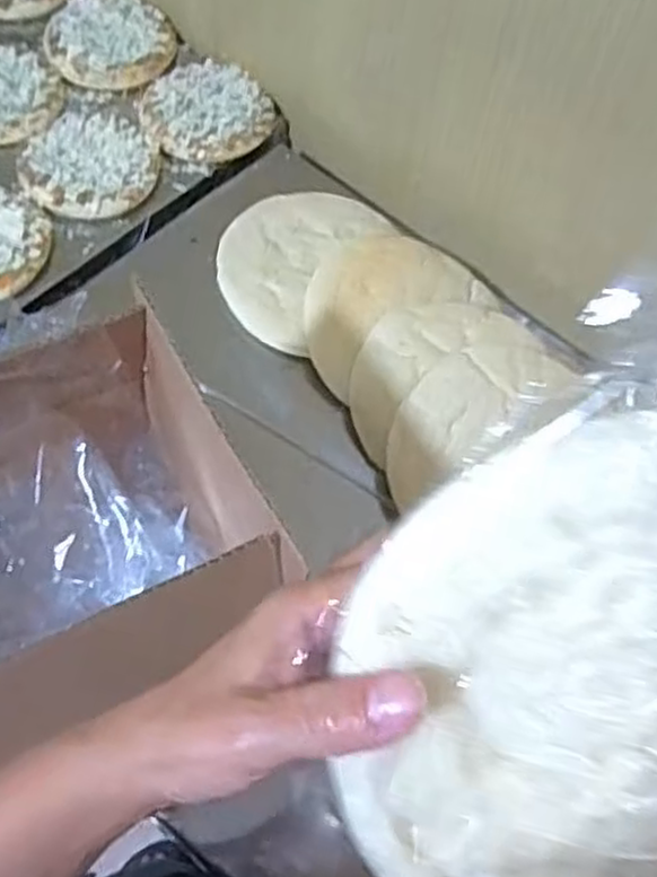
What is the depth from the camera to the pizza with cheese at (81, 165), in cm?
89.6
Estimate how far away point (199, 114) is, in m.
0.94
